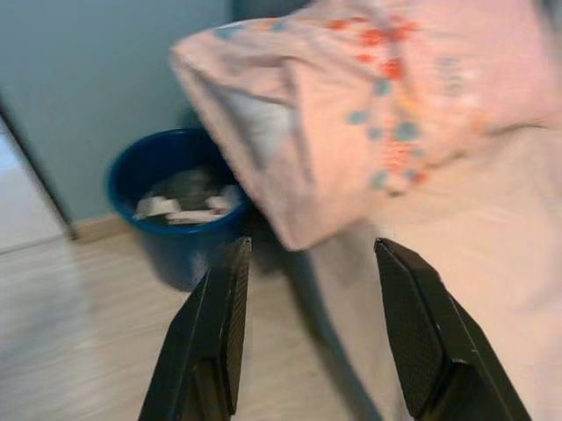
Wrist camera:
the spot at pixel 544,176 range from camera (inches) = 23.4
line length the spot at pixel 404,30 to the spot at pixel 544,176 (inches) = 13.3
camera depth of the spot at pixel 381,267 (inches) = 4.2
